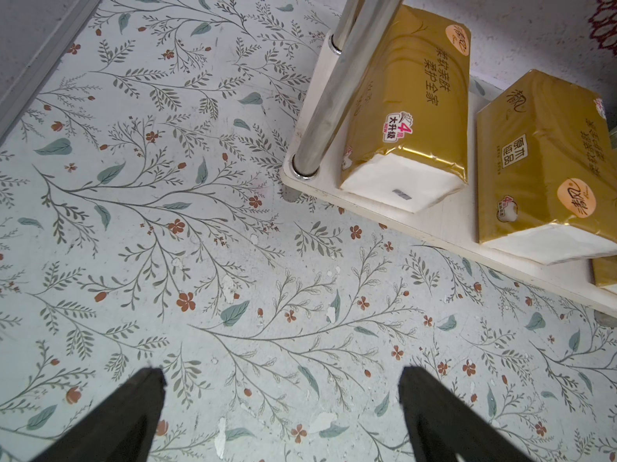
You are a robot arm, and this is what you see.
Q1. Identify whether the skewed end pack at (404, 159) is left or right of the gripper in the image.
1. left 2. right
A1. 2

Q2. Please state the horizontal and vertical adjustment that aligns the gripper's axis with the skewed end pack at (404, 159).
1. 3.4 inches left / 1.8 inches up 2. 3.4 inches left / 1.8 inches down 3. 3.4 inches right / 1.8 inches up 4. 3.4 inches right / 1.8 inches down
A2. 3

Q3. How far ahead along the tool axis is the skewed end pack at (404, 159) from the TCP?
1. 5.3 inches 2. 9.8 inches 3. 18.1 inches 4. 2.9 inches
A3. 1

